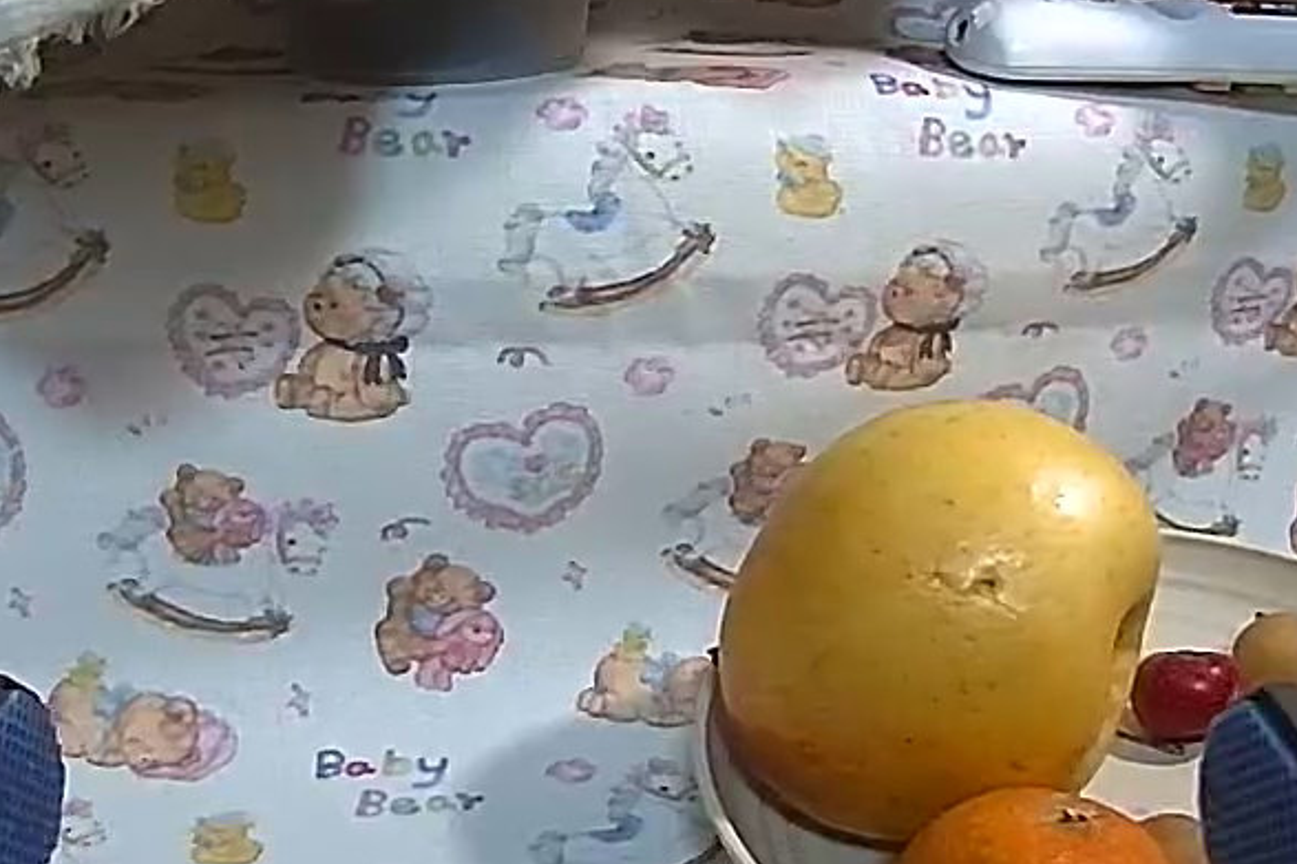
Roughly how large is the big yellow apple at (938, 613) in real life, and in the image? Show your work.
Real size ~ 8.6 cm
Endpoints: (868, 840), (1004, 400)
Size in the image = sqrt((1004 - 868)**2 + (840 - 400)**2) = 461 px
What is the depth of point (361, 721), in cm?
30.5
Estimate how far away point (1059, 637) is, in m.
0.223
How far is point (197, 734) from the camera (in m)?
0.295
